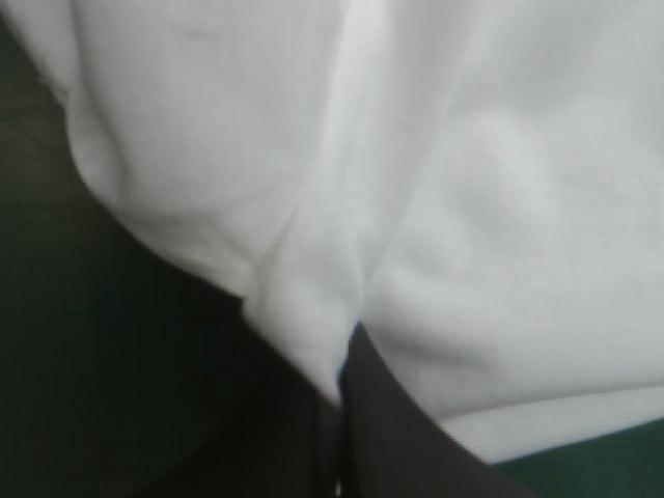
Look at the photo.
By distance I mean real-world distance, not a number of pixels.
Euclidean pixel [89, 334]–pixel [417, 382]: 67 mm
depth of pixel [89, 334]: 104 mm
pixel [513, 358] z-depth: 104 mm
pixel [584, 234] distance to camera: 108 mm
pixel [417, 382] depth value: 106 mm
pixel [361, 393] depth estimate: 85 mm
